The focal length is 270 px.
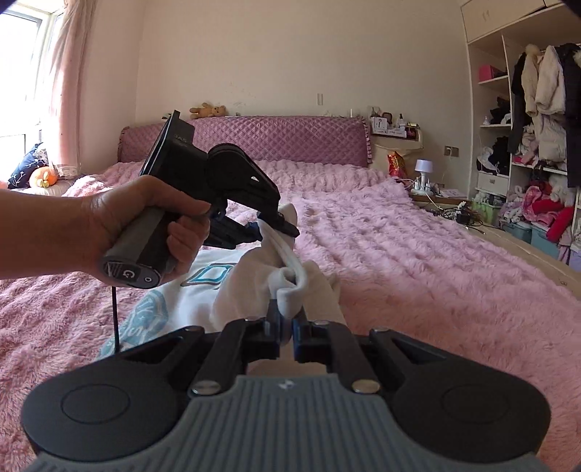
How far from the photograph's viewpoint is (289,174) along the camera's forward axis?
1.628 m

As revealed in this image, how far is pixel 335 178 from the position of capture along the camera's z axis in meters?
1.540

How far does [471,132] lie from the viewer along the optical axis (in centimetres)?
203.7

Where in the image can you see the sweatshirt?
[203,291]

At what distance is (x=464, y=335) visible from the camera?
269 millimetres

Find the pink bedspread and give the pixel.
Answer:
(418, 254)

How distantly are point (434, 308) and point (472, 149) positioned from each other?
2585 mm

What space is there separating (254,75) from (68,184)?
1696mm

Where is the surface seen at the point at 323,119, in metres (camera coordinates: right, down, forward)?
(0.287, -0.954, 1.913)

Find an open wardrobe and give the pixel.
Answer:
(534,145)

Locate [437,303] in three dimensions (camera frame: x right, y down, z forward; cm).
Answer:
(21.8, 8.5, 34.5)

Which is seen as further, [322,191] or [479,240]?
[322,191]

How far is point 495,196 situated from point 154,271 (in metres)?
2.703

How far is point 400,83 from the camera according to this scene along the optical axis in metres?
1.949

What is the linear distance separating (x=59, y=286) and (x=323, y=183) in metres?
1.401

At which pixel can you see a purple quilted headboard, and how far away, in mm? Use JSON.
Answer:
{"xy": [276, 140], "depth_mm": 1899}

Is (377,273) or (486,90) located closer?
(377,273)

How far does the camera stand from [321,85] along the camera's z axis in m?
2.008

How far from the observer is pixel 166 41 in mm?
1861

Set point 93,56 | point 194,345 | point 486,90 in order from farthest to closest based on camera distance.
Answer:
point 486,90
point 93,56
point 194,345

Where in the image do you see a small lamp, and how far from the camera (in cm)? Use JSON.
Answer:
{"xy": [423, 169], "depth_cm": 135.0}

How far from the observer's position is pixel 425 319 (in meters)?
0.315
